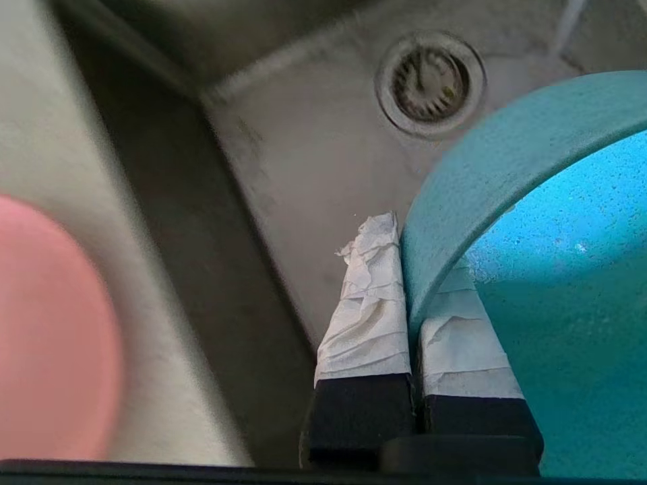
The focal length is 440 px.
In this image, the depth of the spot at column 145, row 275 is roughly eleven inches.
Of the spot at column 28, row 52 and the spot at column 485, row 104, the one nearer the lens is the spot at column 28, row 52.
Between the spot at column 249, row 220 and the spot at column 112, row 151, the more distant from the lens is the spot at column 249, row 220.
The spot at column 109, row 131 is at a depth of twelve inches.
